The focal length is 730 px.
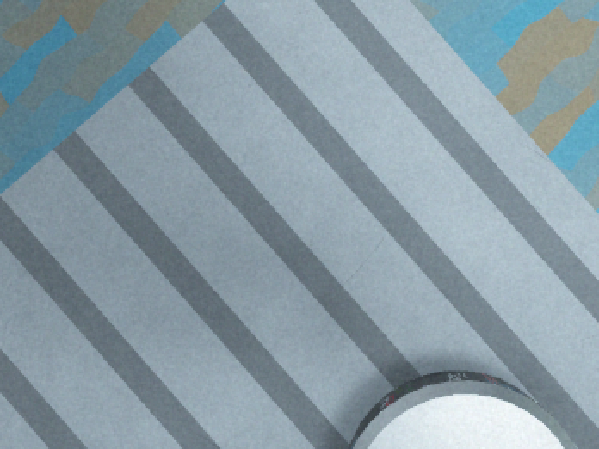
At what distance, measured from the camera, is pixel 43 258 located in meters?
0.290

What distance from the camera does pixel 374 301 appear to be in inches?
10.78

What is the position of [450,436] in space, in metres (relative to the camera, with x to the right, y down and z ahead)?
(0.049, 0.070, 0.233)

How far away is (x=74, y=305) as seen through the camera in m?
0.287

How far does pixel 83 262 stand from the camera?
11.33 inches

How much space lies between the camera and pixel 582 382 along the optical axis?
0.262 m

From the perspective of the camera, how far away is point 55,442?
28.4 cm

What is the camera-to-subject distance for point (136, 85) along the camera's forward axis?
0.953 feet

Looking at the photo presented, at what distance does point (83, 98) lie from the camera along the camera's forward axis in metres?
0.293

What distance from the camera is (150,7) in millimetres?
293
